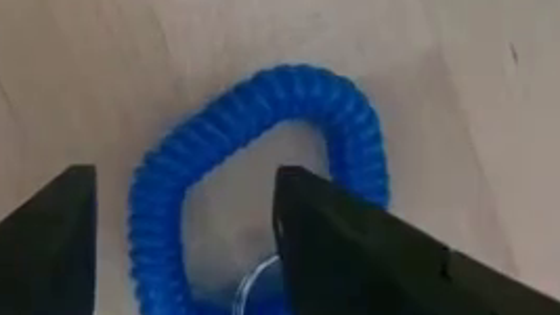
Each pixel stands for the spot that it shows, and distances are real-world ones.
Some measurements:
spatial distance pixel column 191, row 274 to pixel column 384, row 51: 5.5 cm
est. distance pixel column 259, row 288 to pixel column 439, row 32: 5.9 cm
pixel column 112, row 34 distance from pixel column 332, row 45: 4.1 cm
distance from camera to pixel column 259, row 288: 13.3 cm
pixel column 384, row 51 z distance from camera: 13.3 cm
pixel column 439, row 32 distance from viewpoint: 13.6 cm
sensor-to-pixel column 112, row 34 distance: 11.8 cm
